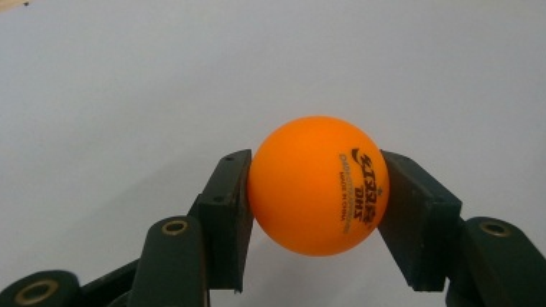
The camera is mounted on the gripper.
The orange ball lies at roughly three inches from the camera.
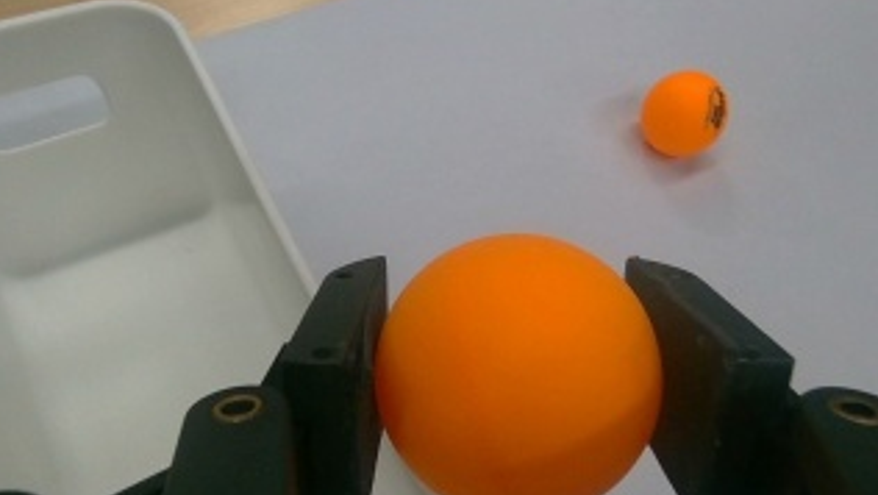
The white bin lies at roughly nine inches from the camera.
